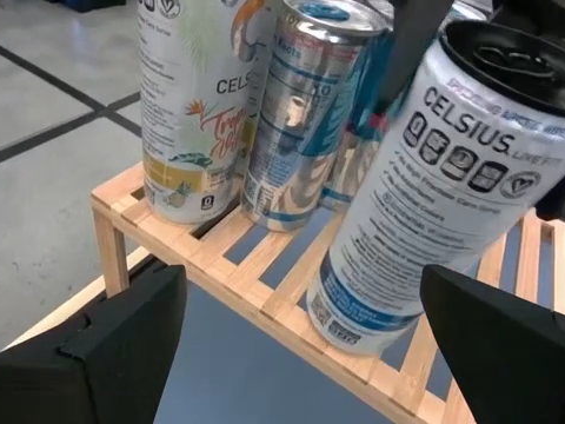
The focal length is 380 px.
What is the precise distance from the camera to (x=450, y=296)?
0.305 feet

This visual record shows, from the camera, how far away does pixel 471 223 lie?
138 mm

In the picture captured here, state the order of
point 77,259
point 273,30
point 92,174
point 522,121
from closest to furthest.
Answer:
point 522,121, point 273,30, point 77,259, point 92,174

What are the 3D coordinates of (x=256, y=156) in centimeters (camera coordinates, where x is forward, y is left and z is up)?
(23.2, 1.6, 3.4)

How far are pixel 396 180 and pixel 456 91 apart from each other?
0.121ft

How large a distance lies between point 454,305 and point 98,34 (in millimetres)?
3020

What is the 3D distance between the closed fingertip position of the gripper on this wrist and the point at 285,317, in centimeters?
11.9

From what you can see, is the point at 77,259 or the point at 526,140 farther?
the point at 77,259

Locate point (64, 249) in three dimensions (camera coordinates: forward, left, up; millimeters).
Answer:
(1325, 779, -132)

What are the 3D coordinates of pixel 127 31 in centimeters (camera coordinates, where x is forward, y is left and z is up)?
(266.5, 110.1, 128.3)

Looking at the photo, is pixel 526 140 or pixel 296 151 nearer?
pixel 526 140

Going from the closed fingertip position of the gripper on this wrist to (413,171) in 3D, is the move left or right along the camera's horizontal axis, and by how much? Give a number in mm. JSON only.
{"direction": "right", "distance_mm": 40}

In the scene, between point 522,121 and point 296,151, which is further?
point 296,151

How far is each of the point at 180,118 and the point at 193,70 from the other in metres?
0.03

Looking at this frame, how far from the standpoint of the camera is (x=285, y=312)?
223 mm

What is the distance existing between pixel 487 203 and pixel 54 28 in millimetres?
3070

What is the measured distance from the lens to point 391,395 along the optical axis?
0.21m

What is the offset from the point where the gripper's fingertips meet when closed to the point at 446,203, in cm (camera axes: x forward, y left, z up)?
(2.5, -5.1, 2.3)

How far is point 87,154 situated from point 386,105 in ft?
5.85

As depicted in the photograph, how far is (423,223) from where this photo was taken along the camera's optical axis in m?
0.14

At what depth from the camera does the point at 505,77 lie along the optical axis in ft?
0.41

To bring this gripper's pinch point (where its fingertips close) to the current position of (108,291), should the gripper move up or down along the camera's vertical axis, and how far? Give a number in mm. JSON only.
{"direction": "down", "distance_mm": 47}

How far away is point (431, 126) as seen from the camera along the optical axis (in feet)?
0.41

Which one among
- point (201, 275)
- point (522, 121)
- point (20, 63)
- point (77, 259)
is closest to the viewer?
point (522, 121)

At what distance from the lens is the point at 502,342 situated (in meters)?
0.08

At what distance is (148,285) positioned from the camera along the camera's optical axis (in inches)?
3.51

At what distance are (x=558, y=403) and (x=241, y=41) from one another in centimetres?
16.5
